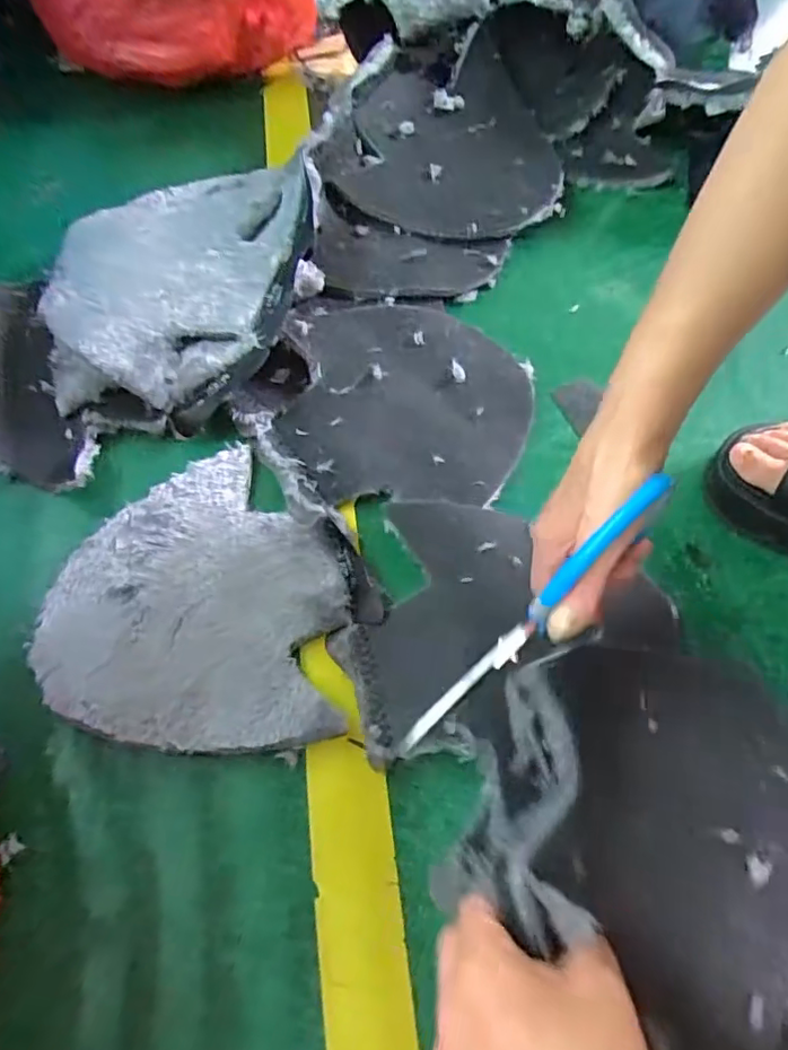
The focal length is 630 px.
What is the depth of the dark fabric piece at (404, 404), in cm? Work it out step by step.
Endpoints: (275, 418), (532, 418)
Physical size ≈ 20.0 cm
Apparent size = 532 - 275 = 257 px
Distance from the camera = focal length · physical size / apparent size = 630 · 20.0 / 257 = 49.0 cm
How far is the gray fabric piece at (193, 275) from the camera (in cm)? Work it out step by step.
Endpoints: (191, 181), (189, 434)
Physical size ≈ 21.0 cm
Apparent size = √((191 - 189)² + (434 - 181)²) = 253 px
Distance from the camera = focal length · physical size / apparent size = 630 · 21.0 / 253 = 52.3 cm
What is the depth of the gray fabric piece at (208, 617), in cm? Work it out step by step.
Endpoints: (36, 619), (349, 619)
Physical size ≈ 21.1 cm
Apparent size = 349 - 36 = 313 px
Distance from the camera = focal length · physical size / apparent size = 630 · 21.1 / 313 = 42.5 cm
